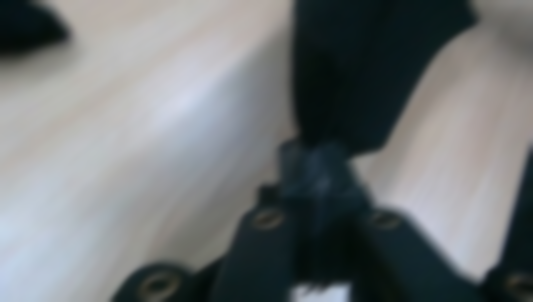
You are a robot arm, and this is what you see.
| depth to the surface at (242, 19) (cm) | 21.6 |
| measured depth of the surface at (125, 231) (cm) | 13.5 |
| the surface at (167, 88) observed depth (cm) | 17.5 |
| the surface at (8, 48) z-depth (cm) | 16.8 |
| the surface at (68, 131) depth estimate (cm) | 15.2 |
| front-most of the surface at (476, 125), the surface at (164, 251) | surface at (164, 251) |
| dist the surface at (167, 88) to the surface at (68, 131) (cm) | 5.0 |
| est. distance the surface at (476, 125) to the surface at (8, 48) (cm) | 26.8 |
